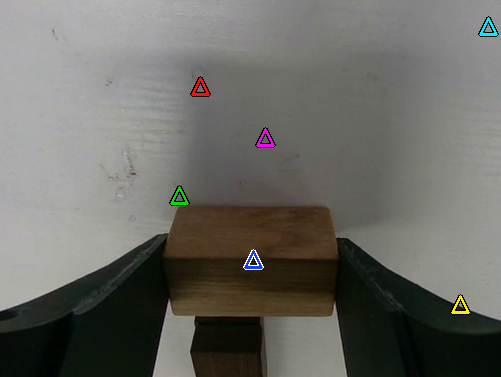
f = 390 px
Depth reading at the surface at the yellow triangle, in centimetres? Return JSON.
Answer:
{"value_cm": 17.1}
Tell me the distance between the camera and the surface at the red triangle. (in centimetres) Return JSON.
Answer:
{"value_cm": 12.9}
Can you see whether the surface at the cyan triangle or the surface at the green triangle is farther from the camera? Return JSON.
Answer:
{"value": "surface at the green triangle"}
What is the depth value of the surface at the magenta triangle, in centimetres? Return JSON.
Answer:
{"value_cm": 13.6}
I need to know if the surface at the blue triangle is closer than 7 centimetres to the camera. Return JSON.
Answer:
{"value": false}
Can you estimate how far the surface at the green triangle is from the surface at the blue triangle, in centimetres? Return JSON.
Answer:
{"value_cm": 4.2}
